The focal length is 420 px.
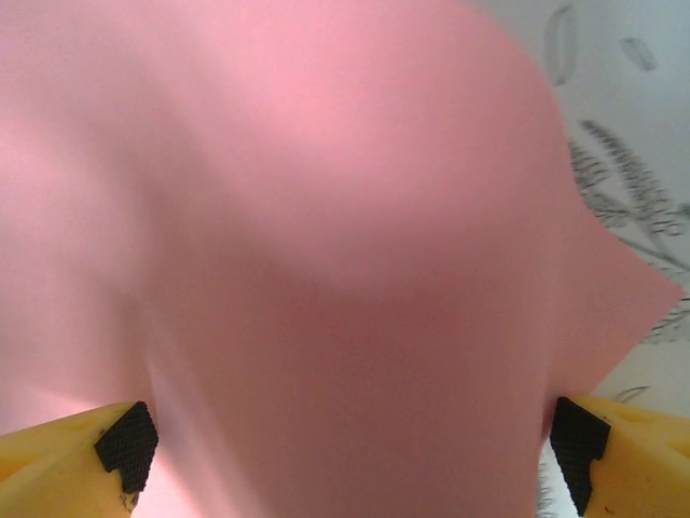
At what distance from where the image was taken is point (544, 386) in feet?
0.30

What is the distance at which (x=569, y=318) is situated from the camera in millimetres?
86

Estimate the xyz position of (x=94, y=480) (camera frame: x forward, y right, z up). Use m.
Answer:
(0.074, -0.045, -0.039)

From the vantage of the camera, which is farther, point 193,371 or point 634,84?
point 193,371

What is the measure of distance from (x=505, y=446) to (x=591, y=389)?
23 mm

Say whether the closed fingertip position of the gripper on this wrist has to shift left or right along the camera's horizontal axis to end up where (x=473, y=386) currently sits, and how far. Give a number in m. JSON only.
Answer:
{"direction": "right", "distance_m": 0.026}

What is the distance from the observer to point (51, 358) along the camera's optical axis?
0.10m

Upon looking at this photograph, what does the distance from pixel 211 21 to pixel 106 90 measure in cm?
2.6

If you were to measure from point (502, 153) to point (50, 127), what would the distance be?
9.2 cm

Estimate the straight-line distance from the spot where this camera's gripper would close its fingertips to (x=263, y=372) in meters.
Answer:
0.02

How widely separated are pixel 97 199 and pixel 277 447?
6.9cm

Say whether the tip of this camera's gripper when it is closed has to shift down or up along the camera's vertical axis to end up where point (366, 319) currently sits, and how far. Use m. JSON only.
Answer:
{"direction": "up", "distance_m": 0.023}

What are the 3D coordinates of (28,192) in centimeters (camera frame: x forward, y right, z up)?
(9.1, -7.0, 1.4)

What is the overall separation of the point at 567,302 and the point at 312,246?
0.175ft

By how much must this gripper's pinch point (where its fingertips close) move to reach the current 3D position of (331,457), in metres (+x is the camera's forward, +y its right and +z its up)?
(0.005, -0.005, -0.011)

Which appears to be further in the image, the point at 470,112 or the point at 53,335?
the point at 53,335

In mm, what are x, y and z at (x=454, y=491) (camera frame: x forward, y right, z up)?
(98, 25, -54)

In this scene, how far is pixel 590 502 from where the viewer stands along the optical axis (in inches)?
3.22

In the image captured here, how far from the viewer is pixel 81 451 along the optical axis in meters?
0.07

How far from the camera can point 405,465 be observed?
97 mm

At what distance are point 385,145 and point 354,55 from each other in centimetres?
1.7

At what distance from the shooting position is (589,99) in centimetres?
7.7

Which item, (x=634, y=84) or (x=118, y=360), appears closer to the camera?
(x=634, y=84)

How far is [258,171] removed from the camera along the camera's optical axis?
0.08 meters

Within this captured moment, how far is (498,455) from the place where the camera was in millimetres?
95
